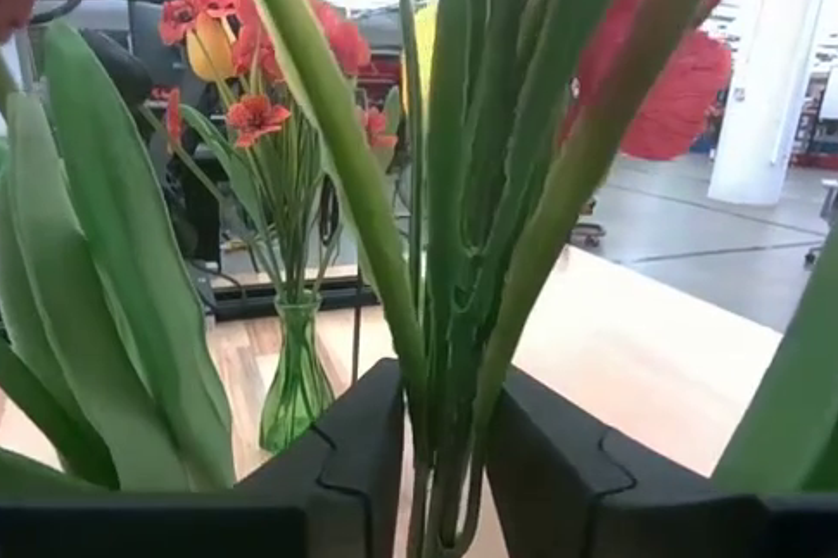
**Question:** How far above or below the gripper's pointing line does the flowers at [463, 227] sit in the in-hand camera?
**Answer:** Up: 0.034 metres.

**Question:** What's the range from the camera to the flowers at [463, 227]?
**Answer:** Roughly 0.083 metres.

